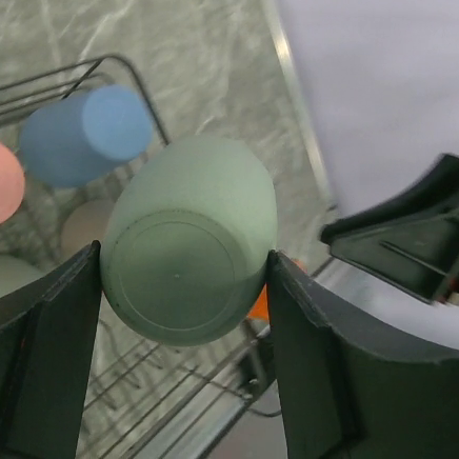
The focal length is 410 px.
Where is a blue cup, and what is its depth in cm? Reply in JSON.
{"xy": [74, 140], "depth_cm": 32.2}
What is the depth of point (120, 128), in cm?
32.5
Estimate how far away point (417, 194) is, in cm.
30.9
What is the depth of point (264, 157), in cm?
66.4
